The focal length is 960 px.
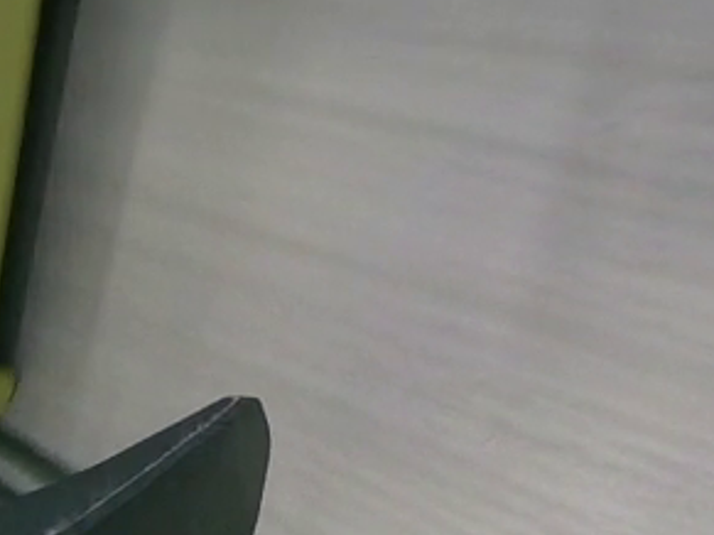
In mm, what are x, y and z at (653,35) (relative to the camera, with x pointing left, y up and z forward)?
(-109, 86, 344)

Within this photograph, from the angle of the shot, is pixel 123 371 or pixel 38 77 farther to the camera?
pixel 38 77

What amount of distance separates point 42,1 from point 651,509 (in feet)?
1.515

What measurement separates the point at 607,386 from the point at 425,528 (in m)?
0.107

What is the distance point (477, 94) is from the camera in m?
0.396

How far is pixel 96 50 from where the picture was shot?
1.865 feet

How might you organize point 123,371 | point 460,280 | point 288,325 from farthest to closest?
1. point 123,371
2. point 288,325
3. point 460,280

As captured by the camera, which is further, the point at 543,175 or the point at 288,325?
the point at 288,325

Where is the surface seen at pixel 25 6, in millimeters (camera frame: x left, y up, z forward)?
(168, 135, 541)

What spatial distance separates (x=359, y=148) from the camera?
17.21 inches

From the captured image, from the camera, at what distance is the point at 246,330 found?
1.576 ft

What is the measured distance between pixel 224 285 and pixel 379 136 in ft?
0.386

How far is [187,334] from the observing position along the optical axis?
509mm

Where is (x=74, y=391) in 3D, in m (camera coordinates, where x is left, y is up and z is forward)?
(0.155, -0.070, 0.570)

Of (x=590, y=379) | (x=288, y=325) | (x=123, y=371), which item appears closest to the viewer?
(x=590, y=379)

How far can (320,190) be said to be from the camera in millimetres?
452

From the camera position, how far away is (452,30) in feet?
1.330

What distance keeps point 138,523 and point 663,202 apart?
0.272 meters

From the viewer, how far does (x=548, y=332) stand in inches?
14.49

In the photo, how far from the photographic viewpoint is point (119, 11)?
0.557m

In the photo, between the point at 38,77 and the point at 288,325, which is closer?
the point at 288,325

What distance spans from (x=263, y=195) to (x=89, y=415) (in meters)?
0.176

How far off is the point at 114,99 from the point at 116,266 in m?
0.091
